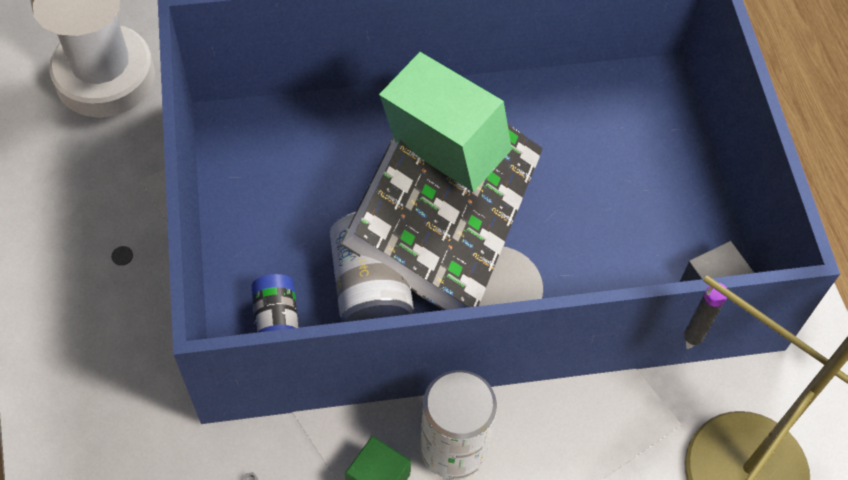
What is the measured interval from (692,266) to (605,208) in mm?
132

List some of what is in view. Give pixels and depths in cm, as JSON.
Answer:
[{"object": "can", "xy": [457, 424], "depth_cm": 104.3}, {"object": "marker", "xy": [703, 317], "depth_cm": 100.1}]

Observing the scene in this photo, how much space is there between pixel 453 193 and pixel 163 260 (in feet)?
1.041

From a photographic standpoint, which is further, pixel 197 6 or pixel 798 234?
pixel 197 6

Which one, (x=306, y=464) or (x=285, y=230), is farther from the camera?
(x=285, y=230)

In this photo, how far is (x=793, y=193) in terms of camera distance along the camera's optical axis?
1.130m

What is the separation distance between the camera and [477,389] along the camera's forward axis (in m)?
1.059

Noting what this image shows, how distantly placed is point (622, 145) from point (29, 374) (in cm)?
68.3

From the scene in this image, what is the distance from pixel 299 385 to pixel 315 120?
356 mm

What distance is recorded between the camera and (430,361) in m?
1.113

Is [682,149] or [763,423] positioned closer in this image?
[763,423]

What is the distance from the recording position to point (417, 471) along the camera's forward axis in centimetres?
114.7

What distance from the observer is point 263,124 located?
1.340 metres

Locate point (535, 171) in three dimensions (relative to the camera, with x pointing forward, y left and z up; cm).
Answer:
(131.8, -12.4, 7.6)

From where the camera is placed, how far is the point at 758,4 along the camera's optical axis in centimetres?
261.0

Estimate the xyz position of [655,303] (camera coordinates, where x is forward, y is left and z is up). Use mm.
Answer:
(1071, -210, -58)

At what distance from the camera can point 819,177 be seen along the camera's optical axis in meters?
2.390

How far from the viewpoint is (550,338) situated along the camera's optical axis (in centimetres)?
110.6
